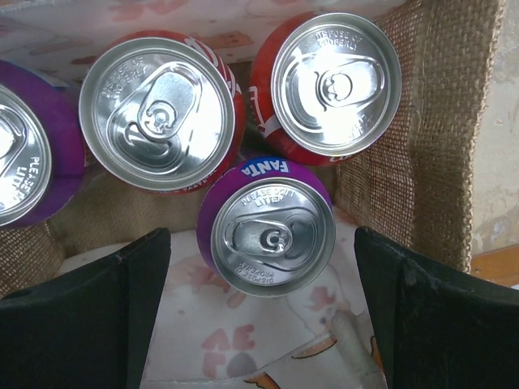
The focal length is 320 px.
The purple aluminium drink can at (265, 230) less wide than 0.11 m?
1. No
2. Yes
2
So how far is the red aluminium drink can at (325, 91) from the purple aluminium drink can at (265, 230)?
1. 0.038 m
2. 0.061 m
2
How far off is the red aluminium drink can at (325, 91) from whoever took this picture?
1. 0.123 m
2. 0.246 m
1
